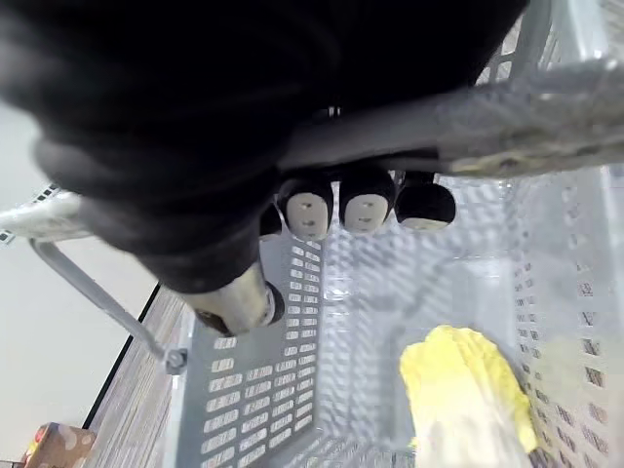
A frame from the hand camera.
[request] Okay, the point at x=541, y=50 versus the point at x=206, y=332: which one's closer to the camera?
A) the point at x=206, y=332
B) the point at x=541, y=50
[reply] B)
[request] Okay, the point at x=322, y=452 versus the point at x=565, y=369: which one's closer to the camera?
A) the point at x=565, y=369
B) the point at x=322, y=452
[reply] A)
[request] Okay, the point at x=322, y=319 versus the point at x=468, y=277: which one's closer to the camera?
A) the point at x=468, y=277
B) the point at x=322, y=319
[reply] A)
[request] please estimate depth for the point at x=300, y=362
A) 15.7 centimetres
B) 31.0 centimetres
C) 61.5 centimetres
D) 121.9 centimetres
[reply] B)
[request] distance from the point at x=541, y=50 to the point at x=468, y=277?
A) 20.4 centimetres
B) 44.4 centimetres
C) 30.1 centimetres
[reply] A)
[request] Could you work out the distance between the point at x=300, y=362 and the point at x=322, y=452?
A) 8.6 centimetres
B) 2.5 centimetres
C) 1.3 centimetres
D) 4.6 centimetres
[reply] A)
